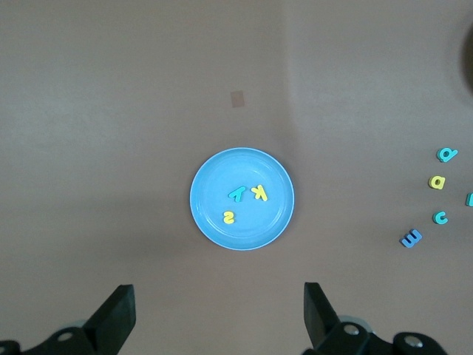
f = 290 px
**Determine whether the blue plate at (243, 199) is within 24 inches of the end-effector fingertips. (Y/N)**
Y

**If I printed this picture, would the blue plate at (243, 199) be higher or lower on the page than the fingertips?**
higher

